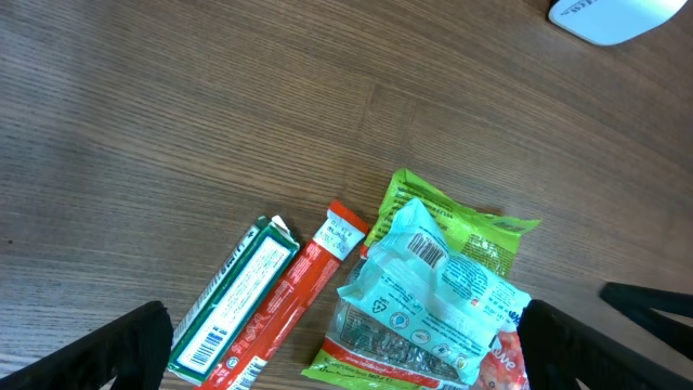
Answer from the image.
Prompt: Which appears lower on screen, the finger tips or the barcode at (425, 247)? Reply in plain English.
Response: In the picture, the finger tips appear lower than the barcode at (425, 247).

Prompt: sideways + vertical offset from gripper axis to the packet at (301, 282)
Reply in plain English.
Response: The gripper should go 3.0 centimetres left and 8.3 centimetres down.

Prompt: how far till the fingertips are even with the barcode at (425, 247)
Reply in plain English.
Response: Approx. 11.8 centimetres.

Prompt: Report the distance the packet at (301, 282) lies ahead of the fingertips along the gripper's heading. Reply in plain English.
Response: Approx. 11.5 centimetres.

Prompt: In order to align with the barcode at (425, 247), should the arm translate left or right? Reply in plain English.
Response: That's right.

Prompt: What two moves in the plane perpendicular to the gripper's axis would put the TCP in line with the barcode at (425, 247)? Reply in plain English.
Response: Move 5.1 centimetres right and 5.7 centimetres down.

